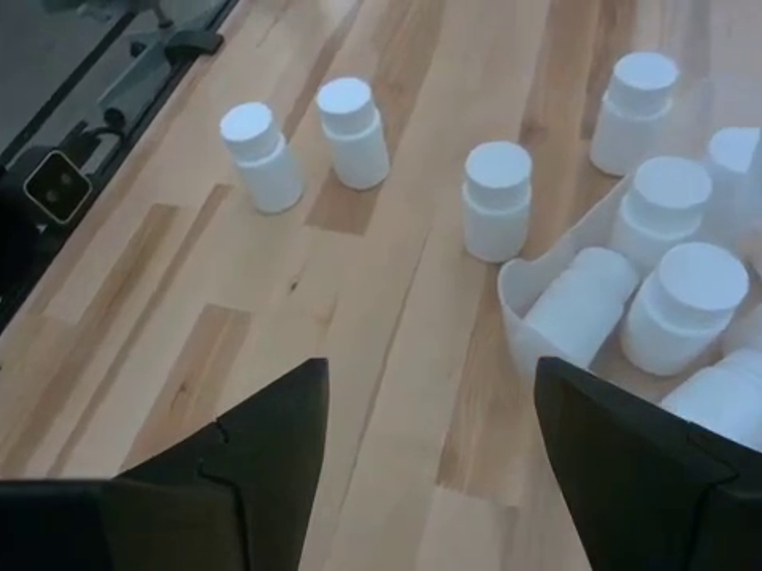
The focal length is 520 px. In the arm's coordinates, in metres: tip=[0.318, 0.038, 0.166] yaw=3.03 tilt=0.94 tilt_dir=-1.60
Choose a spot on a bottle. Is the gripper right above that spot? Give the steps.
Bottle: at (348, 111)
Where the gripper would land: (448, 518)
Error right in the image: about -0.046 m
Error up in the image: about 0.225 m
Image right, in the arm's axes = (cos(yaw), sin(yaw)) = (cos(3.03), sin(3.03)) = (-0.994, 0.111)
Image up, in the arm's axes = (-sin(yaw), cos(yaw)) = (-0.111, -0.994)
Move = error right * image right + error up * image up = -0.046 * (-0.994, 0.111) + 0.225 * (-0.111, -0.994) = (0.021, -0.229) m
Goal = tip + move = (0.318, 0.038) + (0.021, -0.229) = (0.339, -0.191) m
Distance to move = sqrt(0.021^2 + (-0.229)^2) = 0.230 m
Lined up (within 0.02 m)? 0.230 >= 0.02, so no
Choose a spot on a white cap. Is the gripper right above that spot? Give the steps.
White cap: at (497, 168)
Where the gripper would land: (448, 518)
Error right in the image: about 0.039 m
Error up in the image: about 0.163 m
Image right, in the arm's axes = (cos(yaw), sin(yaw)) = (cos(3.03), sin(3.03)) = (-0.994, 0.111)
Image up, in the arm's axes = (-sin(yaw), cos(yaw)) = (-0.111, -0.994)
Move = error right * image right + error up * image up = 0.039 * (-0.994, 0.111) + 0.163 * (-0.111, -0.994) = (-0.057, -0.158) m
Goal = tip + move = (0.318, 0.038) + (-0.057, -0.158) = (0.261, -0.120) m
Distance to move = sqrt((-0.057)^2 + (-0.158)^2) = 0.168 m
Lined up (within 0.02 m)? 0.168 >= 0.02, so no
